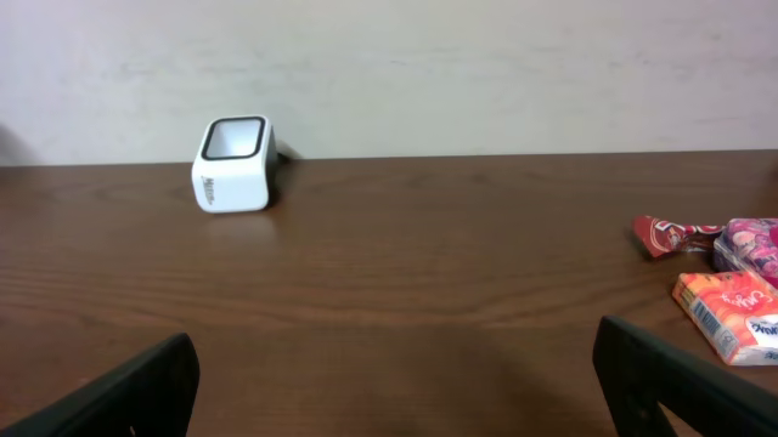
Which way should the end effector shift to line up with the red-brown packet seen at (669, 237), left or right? right
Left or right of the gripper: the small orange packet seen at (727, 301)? right
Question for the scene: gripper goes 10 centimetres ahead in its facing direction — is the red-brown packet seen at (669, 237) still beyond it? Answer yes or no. yes
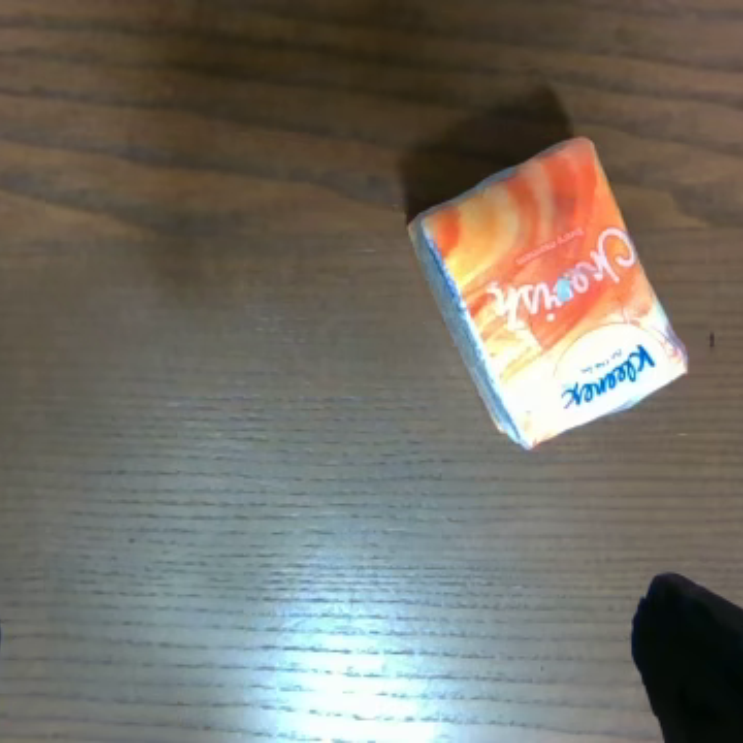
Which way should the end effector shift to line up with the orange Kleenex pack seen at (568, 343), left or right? right
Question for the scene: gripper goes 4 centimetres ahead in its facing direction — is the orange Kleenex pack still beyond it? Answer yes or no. yes
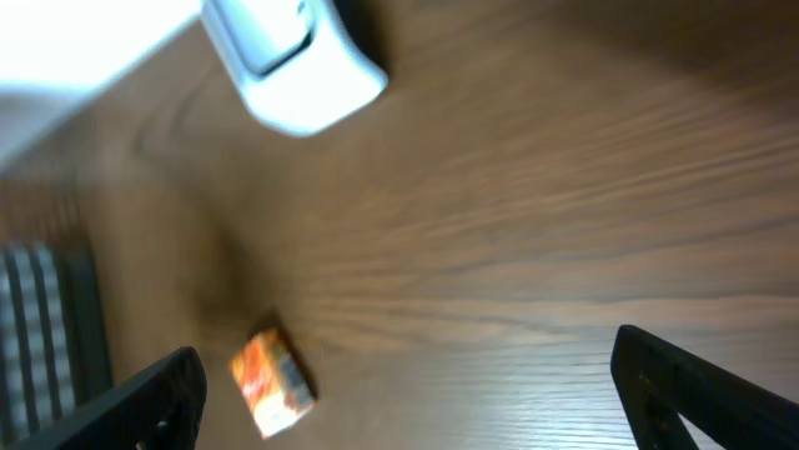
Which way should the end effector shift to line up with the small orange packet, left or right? left
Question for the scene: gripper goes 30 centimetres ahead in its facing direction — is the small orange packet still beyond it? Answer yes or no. no
